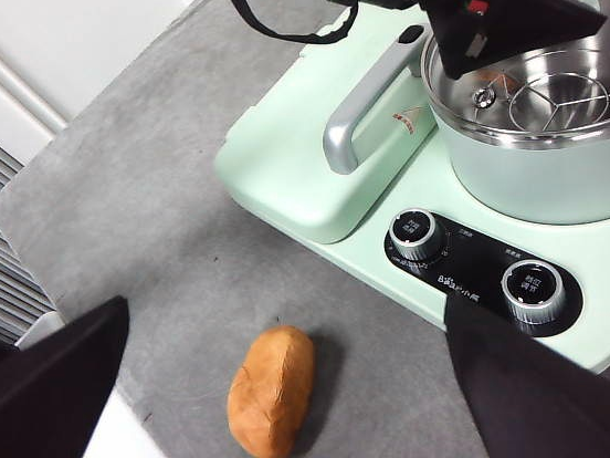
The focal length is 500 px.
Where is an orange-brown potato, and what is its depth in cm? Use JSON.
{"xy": [272, 389], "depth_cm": 35.8}
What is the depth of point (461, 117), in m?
0.296
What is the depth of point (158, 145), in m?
0.704
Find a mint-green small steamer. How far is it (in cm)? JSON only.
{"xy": [543, 170], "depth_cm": 28.9}
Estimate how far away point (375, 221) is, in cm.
39.3
